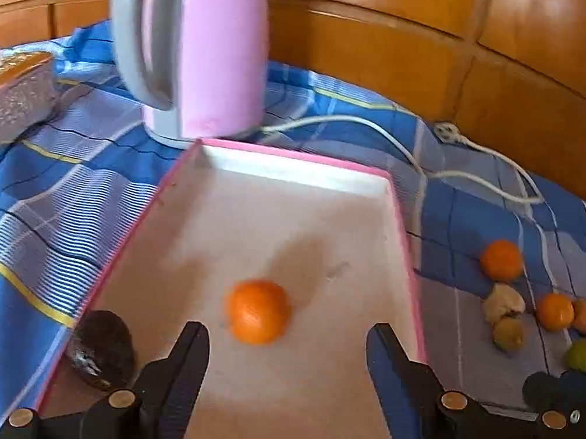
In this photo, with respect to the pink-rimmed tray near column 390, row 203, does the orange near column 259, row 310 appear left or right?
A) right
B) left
B)
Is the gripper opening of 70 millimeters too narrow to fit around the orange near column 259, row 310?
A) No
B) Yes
A)
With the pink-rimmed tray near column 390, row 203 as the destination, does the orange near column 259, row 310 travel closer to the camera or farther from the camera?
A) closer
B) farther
B)
